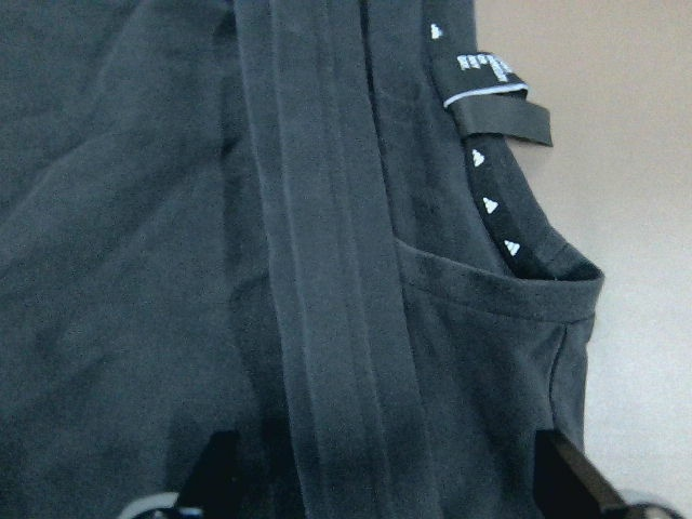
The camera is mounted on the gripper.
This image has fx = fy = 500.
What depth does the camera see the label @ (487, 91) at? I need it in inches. 8.0 in
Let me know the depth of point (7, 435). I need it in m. 0.134 m
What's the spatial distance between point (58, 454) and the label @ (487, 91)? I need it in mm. 195 mm
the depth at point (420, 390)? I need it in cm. 17.1 cm
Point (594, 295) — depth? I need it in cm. 19.2 cm
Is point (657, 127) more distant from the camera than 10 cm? yes
